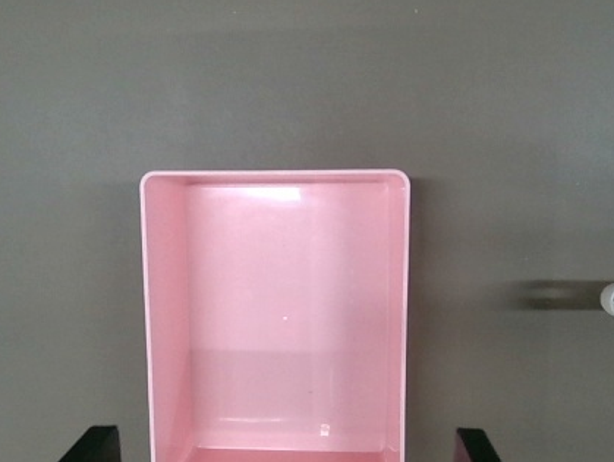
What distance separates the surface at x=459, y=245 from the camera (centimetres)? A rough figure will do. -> 60 centimetres
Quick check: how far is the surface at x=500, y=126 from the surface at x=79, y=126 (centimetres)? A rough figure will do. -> 45 centimetres
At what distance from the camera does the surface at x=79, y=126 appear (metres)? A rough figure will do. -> 0.62 metres
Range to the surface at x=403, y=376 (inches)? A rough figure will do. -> 20 inches
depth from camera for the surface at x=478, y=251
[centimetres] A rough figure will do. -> 60 centimetres
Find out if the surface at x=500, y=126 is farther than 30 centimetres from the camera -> yes
